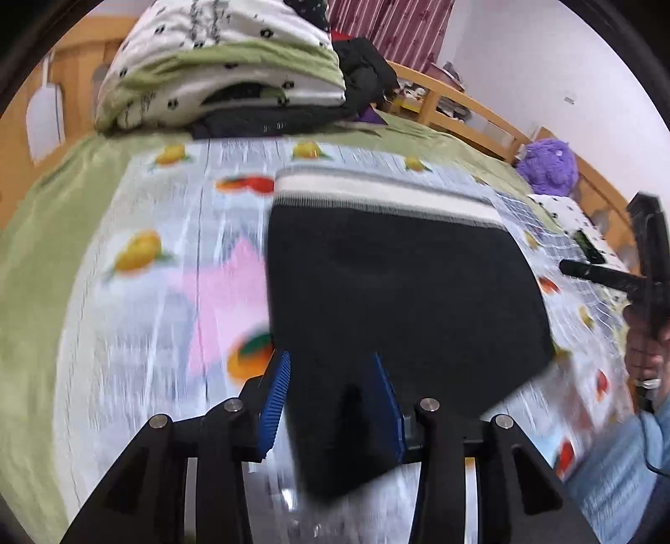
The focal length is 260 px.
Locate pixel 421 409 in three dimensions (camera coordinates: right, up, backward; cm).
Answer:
(2.9, -3.9, -7.4)

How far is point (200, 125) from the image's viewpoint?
39.6 centimetres

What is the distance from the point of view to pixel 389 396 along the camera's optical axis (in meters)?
0.083

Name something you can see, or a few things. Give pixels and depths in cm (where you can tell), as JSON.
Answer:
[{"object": "fruit-print sheet", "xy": [138, 318], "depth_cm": 16.6}, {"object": "bed", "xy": [37, 259]}]

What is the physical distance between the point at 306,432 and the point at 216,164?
379mm

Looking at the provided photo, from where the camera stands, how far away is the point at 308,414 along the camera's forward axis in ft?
0.500

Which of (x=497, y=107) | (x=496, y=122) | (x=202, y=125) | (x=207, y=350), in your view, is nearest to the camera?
(x=207, y=350)

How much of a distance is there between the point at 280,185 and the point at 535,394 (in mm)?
369

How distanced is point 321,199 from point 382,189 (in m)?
0.072

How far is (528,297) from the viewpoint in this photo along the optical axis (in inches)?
9.89

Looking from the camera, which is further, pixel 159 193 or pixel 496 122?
pixel 496 122

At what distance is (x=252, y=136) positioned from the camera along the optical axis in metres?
0.417

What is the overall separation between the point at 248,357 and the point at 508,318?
0.812 ft

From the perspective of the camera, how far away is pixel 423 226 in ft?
0.858

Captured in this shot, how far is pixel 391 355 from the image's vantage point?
0.177 m

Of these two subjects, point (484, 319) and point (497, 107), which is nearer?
point (484, 319)

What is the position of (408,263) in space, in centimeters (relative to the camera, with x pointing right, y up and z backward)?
(7.1, 2.4, -22.8)

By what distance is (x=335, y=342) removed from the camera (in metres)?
0.176
